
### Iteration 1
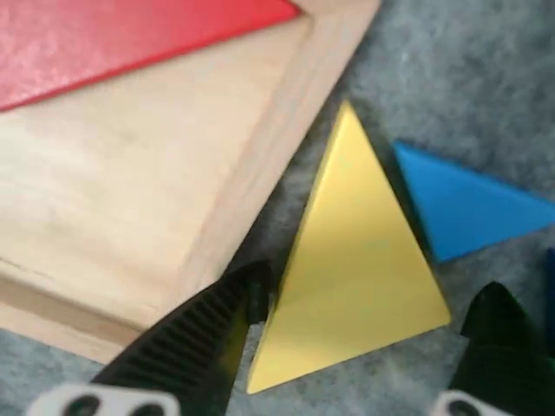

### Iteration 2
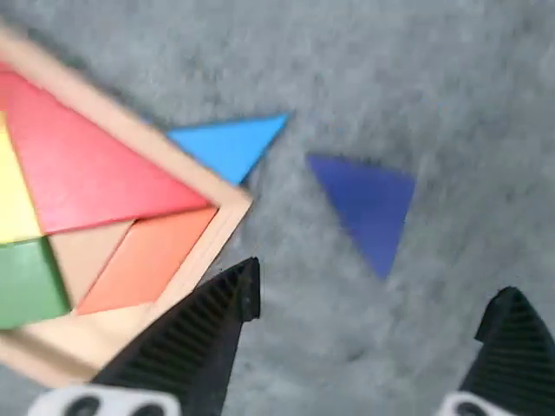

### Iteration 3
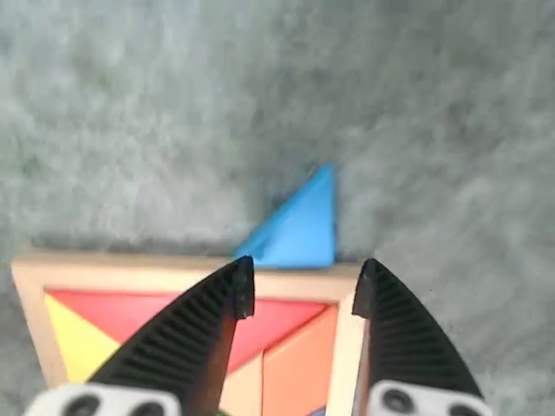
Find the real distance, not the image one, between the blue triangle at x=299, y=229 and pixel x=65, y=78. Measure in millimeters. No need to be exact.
84 mm
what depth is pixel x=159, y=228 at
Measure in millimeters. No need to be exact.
136 mm
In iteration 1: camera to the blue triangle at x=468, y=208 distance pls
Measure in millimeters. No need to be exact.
98 mm
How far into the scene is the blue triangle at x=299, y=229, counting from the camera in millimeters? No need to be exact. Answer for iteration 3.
126 mm
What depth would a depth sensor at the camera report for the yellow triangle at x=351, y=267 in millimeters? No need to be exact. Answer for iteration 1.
107 mm
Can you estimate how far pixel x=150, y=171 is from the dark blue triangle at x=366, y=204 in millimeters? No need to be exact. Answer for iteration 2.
90 mm
